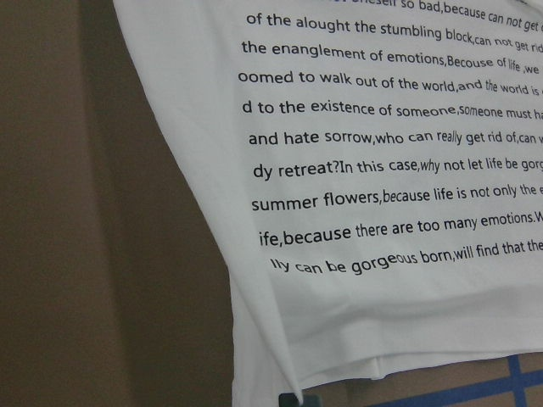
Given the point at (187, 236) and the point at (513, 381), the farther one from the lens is the point at (513, 381).
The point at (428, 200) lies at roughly 28.2 cm from the camera.
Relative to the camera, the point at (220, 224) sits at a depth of 19.1 cm.
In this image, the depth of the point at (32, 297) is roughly 20.9 cm.
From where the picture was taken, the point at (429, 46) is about 31.4 cm away.
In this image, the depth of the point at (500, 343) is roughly 27.9 cm.
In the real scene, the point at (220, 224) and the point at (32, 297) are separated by 11.1 cm, point to point.
